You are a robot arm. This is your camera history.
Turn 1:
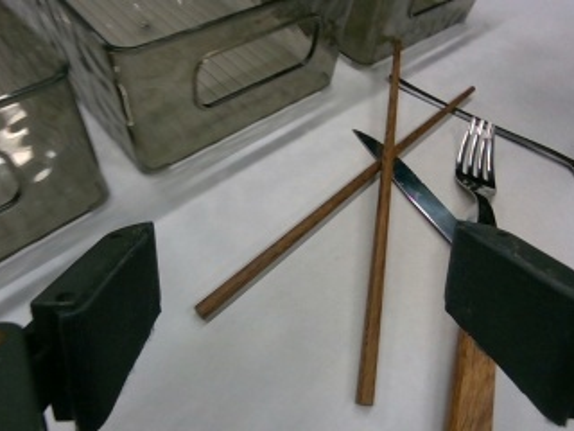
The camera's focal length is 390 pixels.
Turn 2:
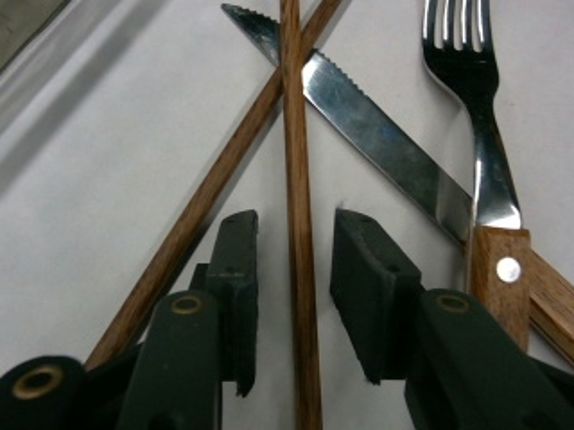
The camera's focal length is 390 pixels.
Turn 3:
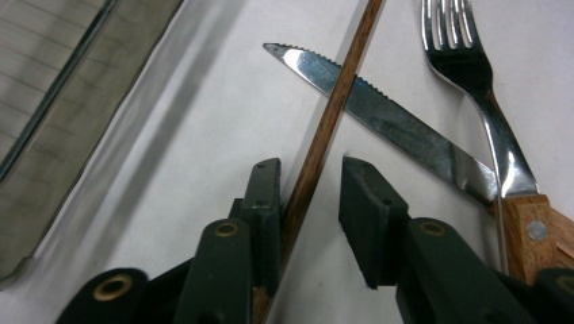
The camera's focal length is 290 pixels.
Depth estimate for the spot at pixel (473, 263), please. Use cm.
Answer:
I'd say 5.6 cm.
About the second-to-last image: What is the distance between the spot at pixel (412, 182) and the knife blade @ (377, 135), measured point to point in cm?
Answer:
1.7 cm or so.
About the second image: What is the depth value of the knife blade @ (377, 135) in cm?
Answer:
It's 12.0 cm away.
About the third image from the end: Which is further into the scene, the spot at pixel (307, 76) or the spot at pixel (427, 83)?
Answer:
The spot at pixel (427, 83) lies farther out.
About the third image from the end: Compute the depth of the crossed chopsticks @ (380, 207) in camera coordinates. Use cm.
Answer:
20.7 cm.
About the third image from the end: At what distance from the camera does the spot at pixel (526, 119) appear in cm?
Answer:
That's 28.2 cm.
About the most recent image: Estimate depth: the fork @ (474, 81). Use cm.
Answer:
I'd say 11.3 cm.
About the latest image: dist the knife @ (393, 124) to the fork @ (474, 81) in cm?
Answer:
Somewhere around 3.6 cm.
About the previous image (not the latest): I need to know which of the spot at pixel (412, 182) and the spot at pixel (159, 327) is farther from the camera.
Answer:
The farther one is the spot at pixel (412, 182).
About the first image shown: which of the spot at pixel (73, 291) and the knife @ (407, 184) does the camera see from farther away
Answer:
That's the knife @ (407, 184).
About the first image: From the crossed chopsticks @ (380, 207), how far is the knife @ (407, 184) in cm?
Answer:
3.1 cm or so.
